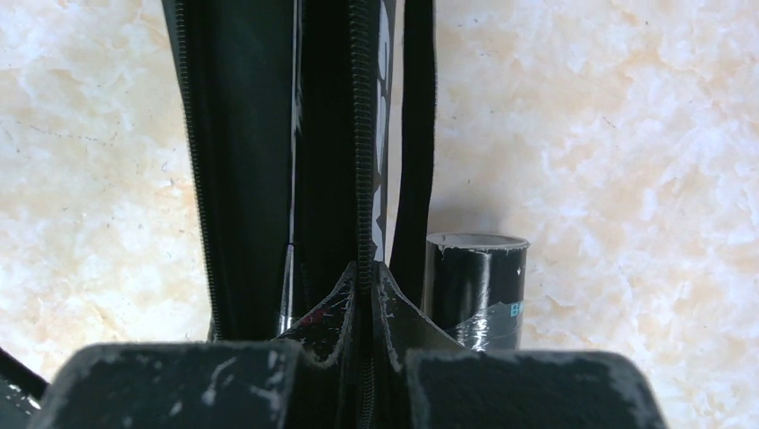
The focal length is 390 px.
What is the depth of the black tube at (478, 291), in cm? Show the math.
Actual size ~ 6.1 cm
Edges: (426, 288), (523, 294)
Size in the image = sqrt((523 - 426)**2 + (294 - 288)**2) = 97 px
Distance from the camera = focal length * actual size / size in the image = 390 * 6.1 / 97 = 24.5 cm
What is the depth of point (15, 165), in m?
0.265
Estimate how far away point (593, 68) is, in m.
0.290
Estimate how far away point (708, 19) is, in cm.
29.3
